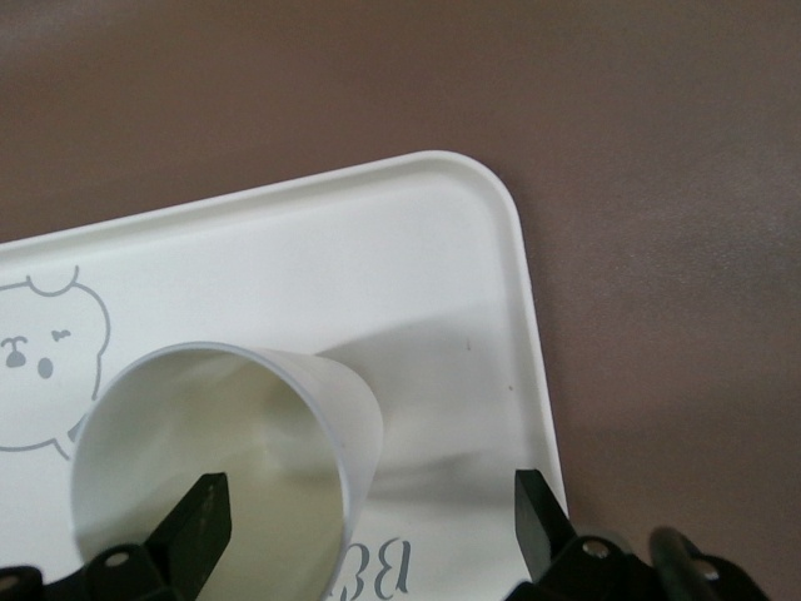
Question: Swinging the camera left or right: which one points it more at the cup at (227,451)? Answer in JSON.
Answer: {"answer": "left"}

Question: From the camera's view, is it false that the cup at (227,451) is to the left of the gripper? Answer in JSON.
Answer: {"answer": "no"}

